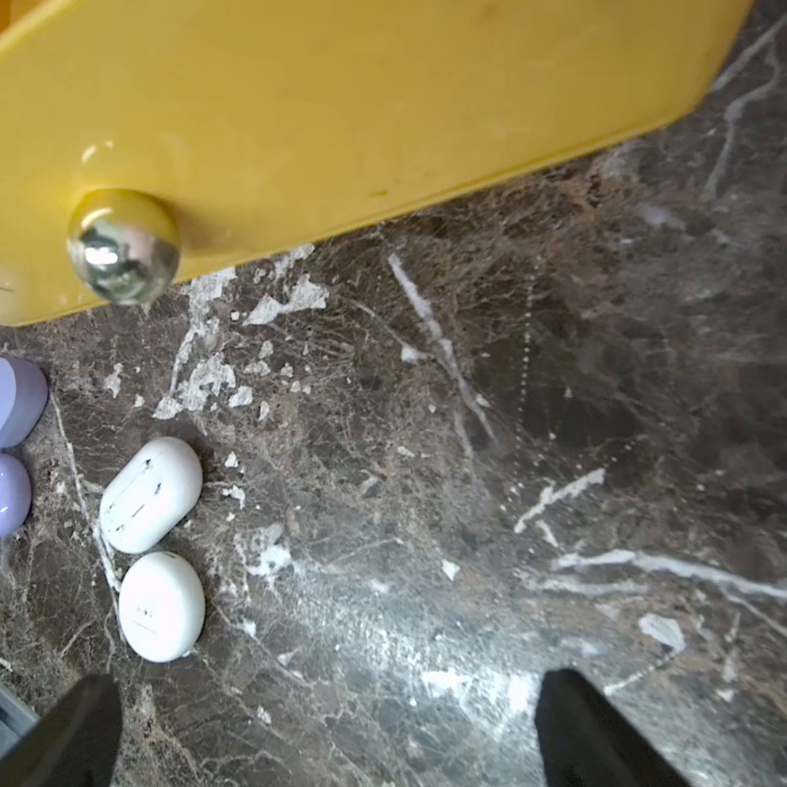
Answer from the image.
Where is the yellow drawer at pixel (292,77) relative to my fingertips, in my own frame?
5 millimeters left / 93 millimeters up / 26 millimeters forward
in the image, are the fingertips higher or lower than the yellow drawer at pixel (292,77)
lower
